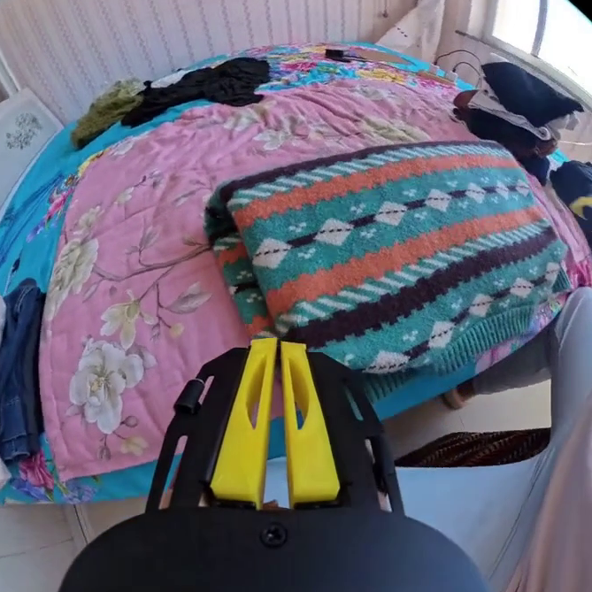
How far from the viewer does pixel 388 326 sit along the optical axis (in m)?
0.268

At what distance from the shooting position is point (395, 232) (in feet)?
0.990

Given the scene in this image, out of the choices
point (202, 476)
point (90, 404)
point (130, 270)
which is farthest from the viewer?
point (130, 270)

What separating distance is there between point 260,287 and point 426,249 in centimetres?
21.7

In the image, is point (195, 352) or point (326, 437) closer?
point (326, 437)

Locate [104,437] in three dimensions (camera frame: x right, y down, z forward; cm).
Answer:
(-24.8, 17.2, 22.6)

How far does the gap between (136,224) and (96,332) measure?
20.8cm

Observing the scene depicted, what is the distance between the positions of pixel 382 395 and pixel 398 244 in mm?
186

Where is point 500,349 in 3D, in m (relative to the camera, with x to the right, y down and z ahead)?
(0.341, 0.073, 0.329)

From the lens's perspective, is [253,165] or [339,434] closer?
[339,434]

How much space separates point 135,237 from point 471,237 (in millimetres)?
521

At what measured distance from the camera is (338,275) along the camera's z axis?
28.1 centimetres

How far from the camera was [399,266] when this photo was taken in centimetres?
29.0

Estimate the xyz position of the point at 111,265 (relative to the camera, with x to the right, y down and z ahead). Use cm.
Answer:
(-29.8, -6.1, 34.2)

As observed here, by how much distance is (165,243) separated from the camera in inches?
13.67

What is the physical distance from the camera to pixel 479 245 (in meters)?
0.307

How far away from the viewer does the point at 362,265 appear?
0.287 metres

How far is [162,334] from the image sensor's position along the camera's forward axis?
0.924 ft

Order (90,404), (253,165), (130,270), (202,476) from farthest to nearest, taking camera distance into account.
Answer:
(253,165), (130,270), (90,404), (202,476)

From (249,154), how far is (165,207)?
0.199 m

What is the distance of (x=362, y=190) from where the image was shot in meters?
0.309

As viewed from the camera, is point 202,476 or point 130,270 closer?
point 202,476

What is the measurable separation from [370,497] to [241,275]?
0.923 feet
